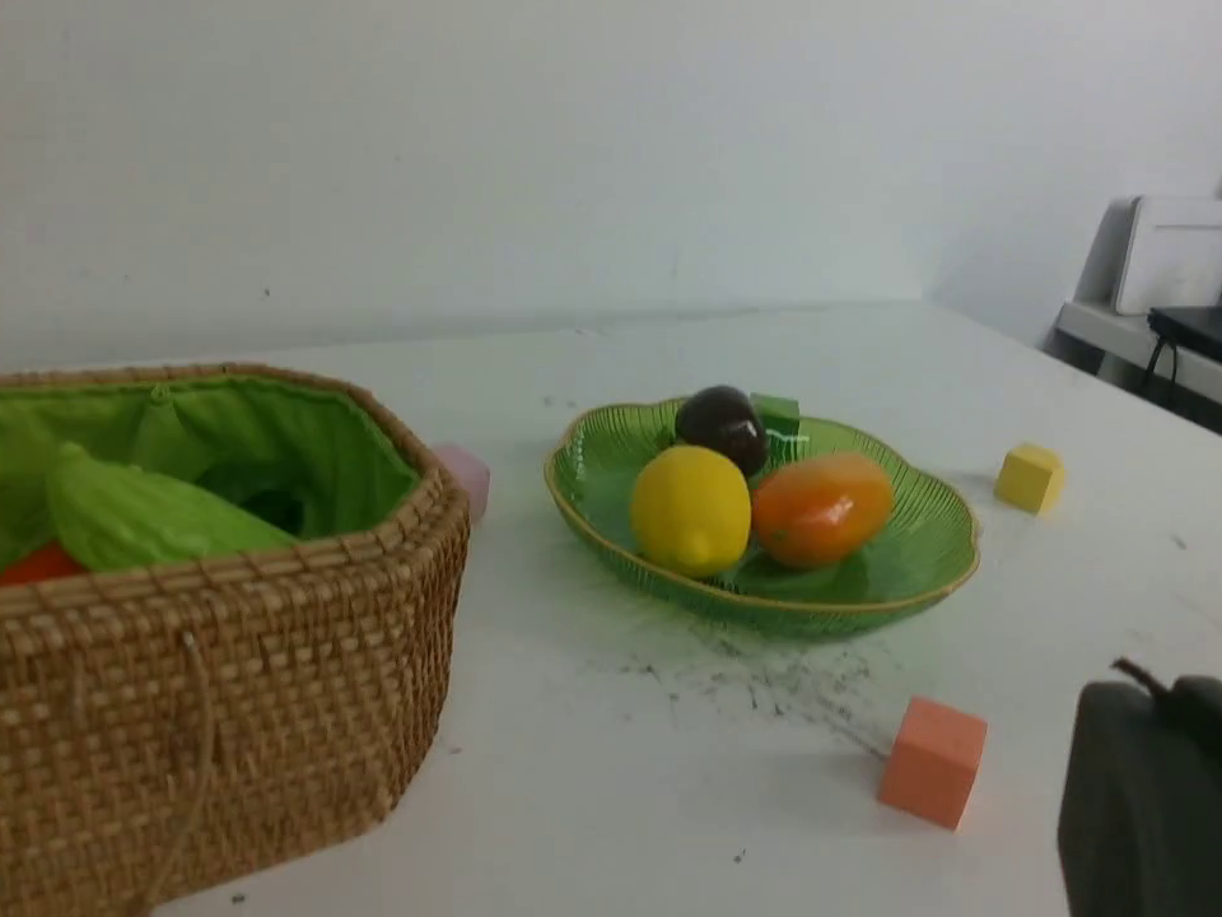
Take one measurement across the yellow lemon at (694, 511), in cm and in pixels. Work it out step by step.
Actual span ≈ 6.2 cm
Edge pixels: (630, 511), (750, 511)
Span in the image = 750 - 630 = 120 px
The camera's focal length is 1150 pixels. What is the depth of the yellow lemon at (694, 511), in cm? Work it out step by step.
Depth = focal length × actual span / span in the image = 1150 × 6.2 / 120 = 59.4 cm
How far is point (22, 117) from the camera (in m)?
0.65
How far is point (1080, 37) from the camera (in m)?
1.10
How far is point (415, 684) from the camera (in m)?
0.41
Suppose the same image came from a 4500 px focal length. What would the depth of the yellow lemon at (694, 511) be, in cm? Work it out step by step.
Depth = focal length × actual span / span in the image = 4500 × 6.2 / 120 = 232.5 cm
